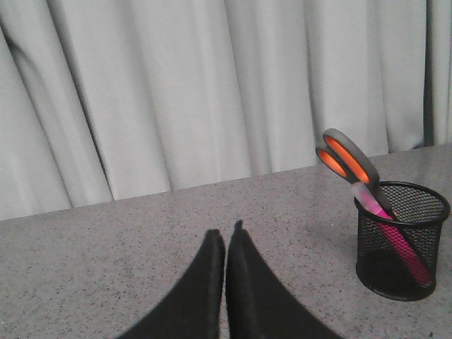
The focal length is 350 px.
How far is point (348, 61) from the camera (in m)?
0.622
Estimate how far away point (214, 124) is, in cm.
61.2
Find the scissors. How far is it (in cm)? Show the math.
Location: (340, 153)
Edge pixels: (322, 137), (391, 205)
Size in pixels = √((391 − 322)² + (205 − 137)²) = 97 px
Actual size ≈ 10.0 cm
Depth = focal length × actual size / size in pixels = 350 × 10.0 / 97 = 36.1 cm
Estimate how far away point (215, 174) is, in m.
0.666
